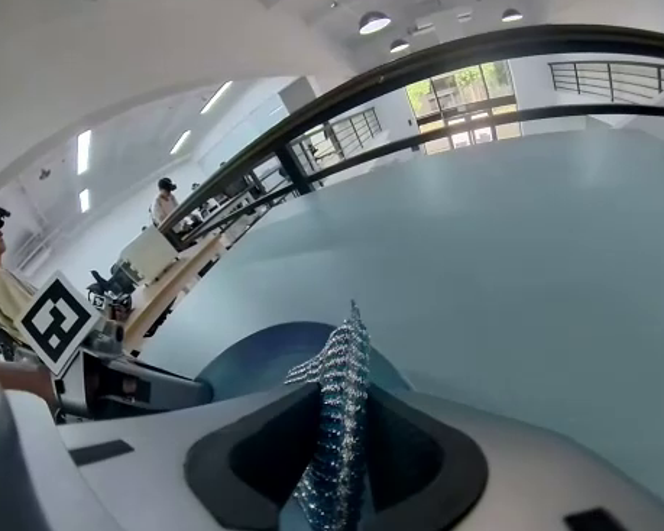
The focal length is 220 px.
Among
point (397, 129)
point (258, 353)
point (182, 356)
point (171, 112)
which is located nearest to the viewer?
point (258, 353)

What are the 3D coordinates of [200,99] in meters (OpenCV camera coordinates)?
(-2.978, -3.785, 3.904)

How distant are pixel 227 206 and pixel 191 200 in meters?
1.233

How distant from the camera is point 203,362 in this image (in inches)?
10.93

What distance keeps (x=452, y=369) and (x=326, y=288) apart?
0.180 metres

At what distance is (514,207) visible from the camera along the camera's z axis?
0.748ft

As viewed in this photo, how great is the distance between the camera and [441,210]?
0.297m

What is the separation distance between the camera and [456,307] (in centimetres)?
17.0

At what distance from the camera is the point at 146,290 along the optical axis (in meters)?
1.125

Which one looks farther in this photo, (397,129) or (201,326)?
(397,129)

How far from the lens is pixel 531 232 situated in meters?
0.186

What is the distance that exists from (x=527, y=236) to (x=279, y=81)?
18.808 ft

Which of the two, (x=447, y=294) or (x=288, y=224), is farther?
(x=288, y=224)

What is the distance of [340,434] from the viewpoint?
0.079 m

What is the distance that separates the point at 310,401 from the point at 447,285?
0.547ft

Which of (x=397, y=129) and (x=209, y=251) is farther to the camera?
(x=397, y=129)

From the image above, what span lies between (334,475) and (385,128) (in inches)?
277.71

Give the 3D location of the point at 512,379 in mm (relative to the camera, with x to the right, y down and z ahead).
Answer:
(117, 73, 105)

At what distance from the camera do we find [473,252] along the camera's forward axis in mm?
208

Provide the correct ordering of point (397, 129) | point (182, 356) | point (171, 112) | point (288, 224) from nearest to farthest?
point (182, 356), point (288, 224), point (171, 112), point (397, 129)

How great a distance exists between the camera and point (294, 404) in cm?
7.7

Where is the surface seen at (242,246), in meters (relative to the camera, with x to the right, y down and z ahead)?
(-0.267, -0.058, 0.629)

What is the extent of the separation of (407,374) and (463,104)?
23.169 ft
